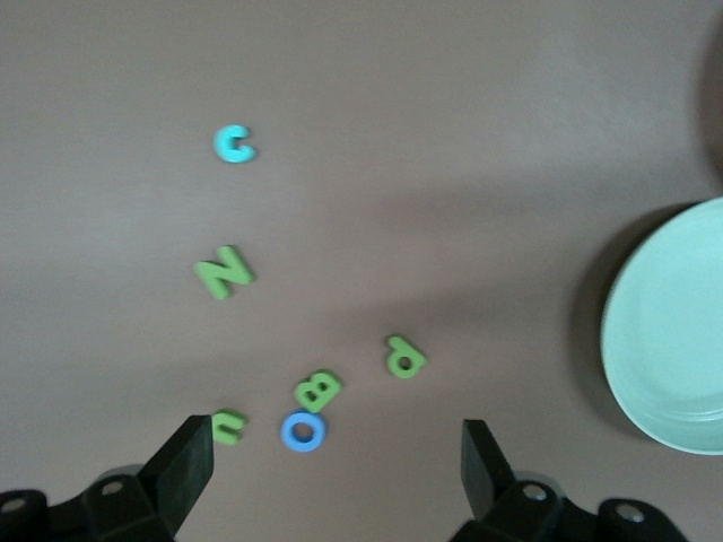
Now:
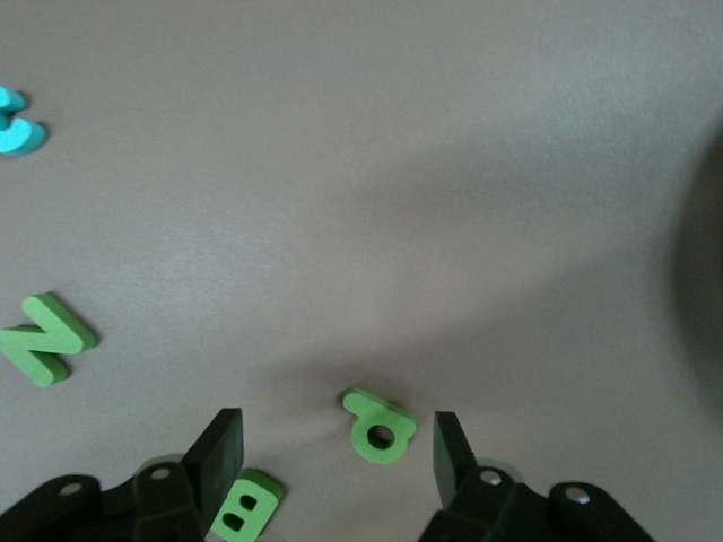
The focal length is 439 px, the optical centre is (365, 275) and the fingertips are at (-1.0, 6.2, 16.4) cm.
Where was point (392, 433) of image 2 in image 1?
[412, 362]
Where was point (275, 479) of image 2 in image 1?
[338, 377]
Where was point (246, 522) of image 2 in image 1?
[319, 397]
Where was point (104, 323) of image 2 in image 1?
[259, 269]
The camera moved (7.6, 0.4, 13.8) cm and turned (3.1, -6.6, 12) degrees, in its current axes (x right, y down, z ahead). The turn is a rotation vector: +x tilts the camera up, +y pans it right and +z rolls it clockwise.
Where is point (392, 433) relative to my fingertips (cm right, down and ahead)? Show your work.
In image 1: (412, 362)
Lens distortion: small
With the camera's turn undone = (412, 362) rotated by (-3.1, 6.6, -12) degrees = (485, 371)
Parallax in x = 485 - 392 = 93 px
Pixels from centre = 485 - 365 = 120 px
Depth = (focal length * move right - pixels from centre * move ahead) / parallax = (439 * 7.6 - 120 * 13.8) / 93 = (3336.4 - 1656) / 93 = 1680.4 / 93 = 18.1 cm
Right of the camera = (x - centre x) * depth / focal length = (392 - 365) * 18.1 / 439 = 1.1 cm
Down from the camera = (y - centre y) * depth / focal length = (433 - 275) * 18.1 / 439 = 6.5 cm
From the fingertips = (right, down, depth) - fingertips = (1.1, 6.5, 18.1) - (-1.0, 6.2, 16.4) = (2.1, 0.3, 1.7) cm
Would closing now pinch that exact spot? no
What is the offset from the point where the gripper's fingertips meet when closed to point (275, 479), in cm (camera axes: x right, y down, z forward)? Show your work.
In image 1: (338, 377)
Lens distortion: small
With the camera's turn undone = (338, 377) rotated by (-3.1, 6.6, -12) degrees = (413, 401)
Parallax in x = 413 - 275 = 138 px
Pixels from centre = 413 - 365 = 48 px
Depth = (focal length * move right - pixels from centre * move ahead) / parallax = (439 * 7.6 - 48 * 13.8) / 138 = (3336.4 - 662.4) / 138 = 2674 / 138 = 19.4 cm
Right of the camera = (x - centre x) * depth / focal length = (275 - 365) * 19.4 / 439 = -4.0 cm
Down from the camera = (y - centre y) * depth / focal length = (479 - 275) * 19.4 / 439 = 9.0 cm
From the fingertips = (right, down, depth) - fingertips = (-4.0, 9.0, 19.4) - (-1.0, 6.2, 16.4) = (-3.0, 2.8, 3.0) cm
Would closing now pinch that exact spot? no
